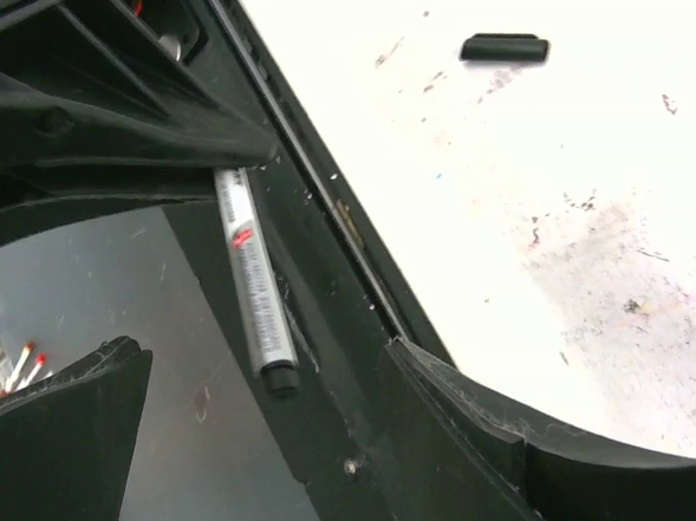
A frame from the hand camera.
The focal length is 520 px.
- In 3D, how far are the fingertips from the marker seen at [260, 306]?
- Roughly 14 millimeters.
